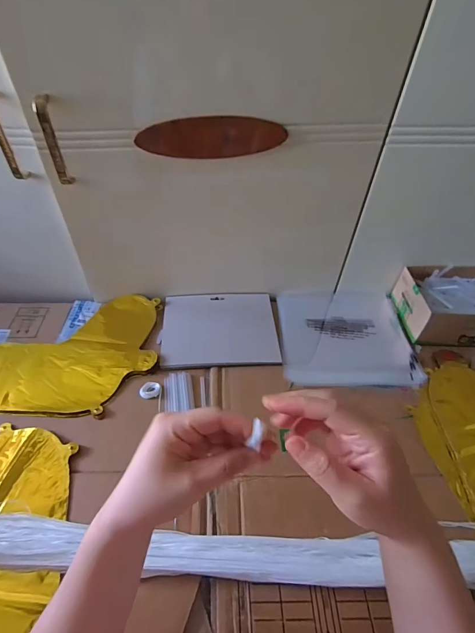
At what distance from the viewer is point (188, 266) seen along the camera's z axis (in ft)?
2.184

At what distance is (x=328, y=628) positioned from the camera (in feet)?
1.092

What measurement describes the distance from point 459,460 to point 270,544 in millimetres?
276

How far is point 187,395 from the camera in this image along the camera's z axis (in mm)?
508

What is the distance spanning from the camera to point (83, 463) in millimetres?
427

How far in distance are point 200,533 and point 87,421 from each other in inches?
8.56

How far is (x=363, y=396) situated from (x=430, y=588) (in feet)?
1.042

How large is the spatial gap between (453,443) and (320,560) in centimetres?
25.2

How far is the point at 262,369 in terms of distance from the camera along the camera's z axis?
547mm

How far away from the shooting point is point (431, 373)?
1.843 ft

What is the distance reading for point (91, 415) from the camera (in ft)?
1.562

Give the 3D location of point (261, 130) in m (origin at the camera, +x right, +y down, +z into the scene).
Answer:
(0.028, -0.235, 0.483)

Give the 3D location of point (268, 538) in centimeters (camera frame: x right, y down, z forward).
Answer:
(3.4, 25.1, 37.2)

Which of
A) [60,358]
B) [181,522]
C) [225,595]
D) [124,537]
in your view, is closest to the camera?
[124,537]

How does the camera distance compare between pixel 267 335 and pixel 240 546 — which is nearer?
pixel 240 546

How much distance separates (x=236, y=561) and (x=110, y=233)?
523 millimetres

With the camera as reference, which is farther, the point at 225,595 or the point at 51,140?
the point at 51,140

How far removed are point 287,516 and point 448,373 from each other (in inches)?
13.57

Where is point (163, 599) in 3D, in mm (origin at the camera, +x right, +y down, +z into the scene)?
(-78, 297, 332)

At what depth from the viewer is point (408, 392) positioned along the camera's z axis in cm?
53.9

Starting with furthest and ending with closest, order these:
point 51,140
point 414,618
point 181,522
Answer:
1. point 51,140
2. point 181,522
3. point 414,618

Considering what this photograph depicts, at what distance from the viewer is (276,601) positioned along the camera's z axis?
0.344 metres

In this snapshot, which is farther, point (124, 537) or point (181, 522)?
point (181, 522)
